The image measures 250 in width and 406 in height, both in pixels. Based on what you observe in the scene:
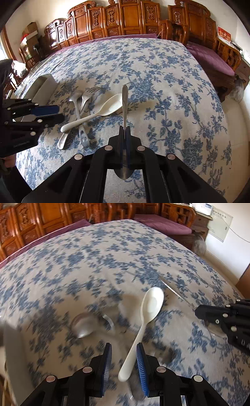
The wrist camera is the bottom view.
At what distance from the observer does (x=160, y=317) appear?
197 mm

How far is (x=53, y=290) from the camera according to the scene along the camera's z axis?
0.23 m

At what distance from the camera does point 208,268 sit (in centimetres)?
30.3

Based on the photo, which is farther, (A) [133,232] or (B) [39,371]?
(A) [133,232]

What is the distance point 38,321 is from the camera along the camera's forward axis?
0.608ft

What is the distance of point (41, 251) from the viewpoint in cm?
35.5

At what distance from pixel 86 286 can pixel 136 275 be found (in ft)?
0.35

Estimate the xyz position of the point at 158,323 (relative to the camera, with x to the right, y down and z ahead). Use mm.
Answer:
(54, 31, 189)

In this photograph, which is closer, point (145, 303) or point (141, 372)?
point (141, 372)

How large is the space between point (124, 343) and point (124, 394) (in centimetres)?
7.2

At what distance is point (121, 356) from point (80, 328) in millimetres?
77

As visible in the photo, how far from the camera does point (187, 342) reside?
0.557 ft

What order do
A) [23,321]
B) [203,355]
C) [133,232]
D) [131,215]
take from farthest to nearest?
1. [131,215]
2. [133,232]
3. [23,321]
4. [203,355]

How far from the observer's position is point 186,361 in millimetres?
152

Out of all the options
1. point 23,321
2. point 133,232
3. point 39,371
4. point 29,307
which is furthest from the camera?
point 133,232

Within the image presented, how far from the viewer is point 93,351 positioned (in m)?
0.16

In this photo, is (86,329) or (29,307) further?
(29,307)

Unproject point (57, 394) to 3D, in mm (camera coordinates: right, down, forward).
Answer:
(-41, 53, 51)

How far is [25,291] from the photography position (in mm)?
231

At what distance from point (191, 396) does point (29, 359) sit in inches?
8.76

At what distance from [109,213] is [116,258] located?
489 millimetres

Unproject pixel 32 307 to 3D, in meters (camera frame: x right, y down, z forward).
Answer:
(-0.192, 0.001, 0.203)

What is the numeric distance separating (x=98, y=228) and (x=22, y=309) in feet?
1.43
